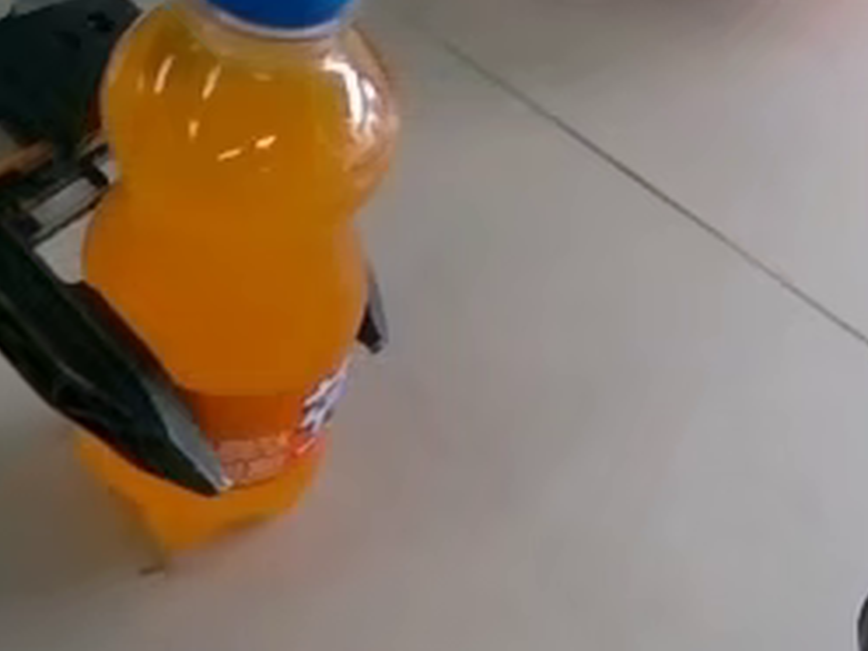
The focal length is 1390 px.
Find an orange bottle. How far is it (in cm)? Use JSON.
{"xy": [250, 106], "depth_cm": 21.8}
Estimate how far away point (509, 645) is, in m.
0.312
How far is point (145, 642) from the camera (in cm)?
30.5
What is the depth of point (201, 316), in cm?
24.9
